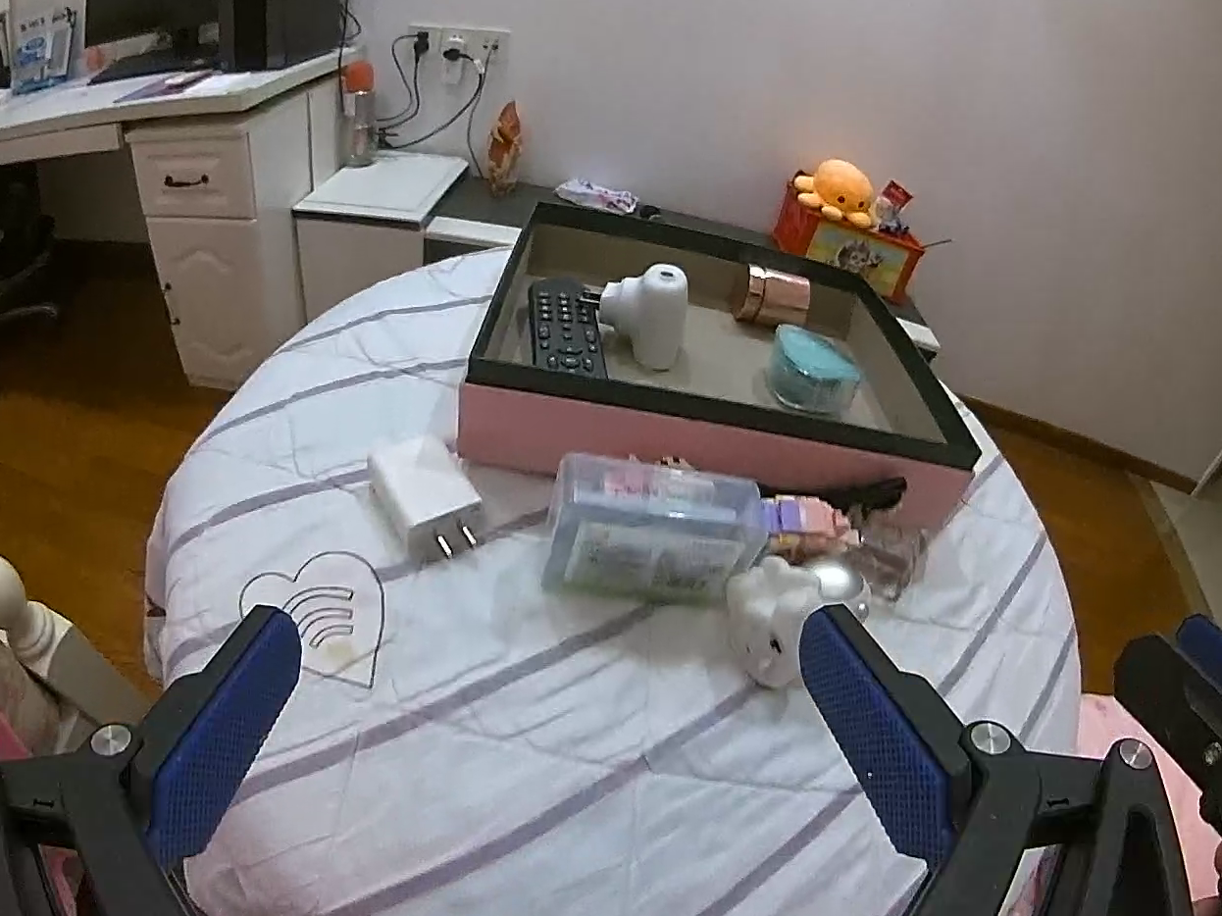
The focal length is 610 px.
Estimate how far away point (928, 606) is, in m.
0.277
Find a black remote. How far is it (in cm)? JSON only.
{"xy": [567, 340], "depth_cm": 37.0}
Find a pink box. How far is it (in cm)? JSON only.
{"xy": [708, 412], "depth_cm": 27.5}
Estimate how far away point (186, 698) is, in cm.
7.5
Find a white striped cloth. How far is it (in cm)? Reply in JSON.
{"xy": [539, 819], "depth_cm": 19.0}
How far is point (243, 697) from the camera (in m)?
0.083
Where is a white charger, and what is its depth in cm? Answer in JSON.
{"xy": [425, 491], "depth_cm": 27.5}
